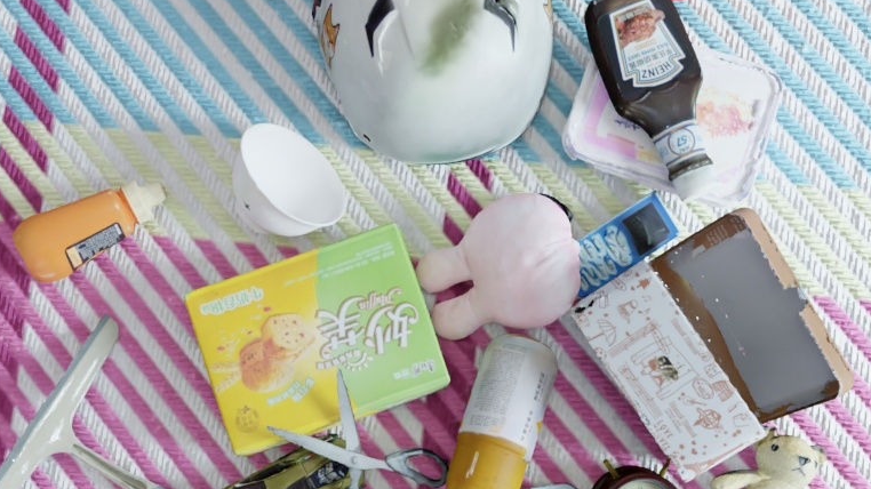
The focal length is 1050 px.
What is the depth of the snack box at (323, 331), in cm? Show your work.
Edge pixels: (206, 376), (425, 301)
Real size ~ 21.3 cm
Apparent size = sqrt((425 - 206)**2 + (376 - 301)**2) = 231 px
Depth = focal length * real size / apparent size = 1050 * 21.3 / 231 = 96.8 cm
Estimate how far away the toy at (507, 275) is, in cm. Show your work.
Edge pixels: (416, 265), (580, 265)
Real size ~ 14.8 cm
Apparent size = 580 - 416 = 164 px
Depth = focal length * real size / apparent size = 1050 * 14.8 / 164 = 94.8 cm
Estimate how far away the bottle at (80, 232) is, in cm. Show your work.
Edge pixels: (18, 253), (165, 197)
Real size ~ 15.1 cm
Apparent size = sqrt((165 - 18)**2 + (253 - 197)**2) = 157 px
Depth = focal length * real size / apparent size = 1050 * 15.1 / 157 = 101.0 cm
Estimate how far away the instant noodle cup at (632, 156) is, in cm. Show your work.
Edge pixels: (580, 83), (763, 146)
Real size ~ 17.9 cm
Apparent size = sqrt((763 - 580)**2 + (146 - 83)**2) = 194 px
Depth = focal length * real size / apparent size = 1050 * 17.9 / 194 = 96.9 cm
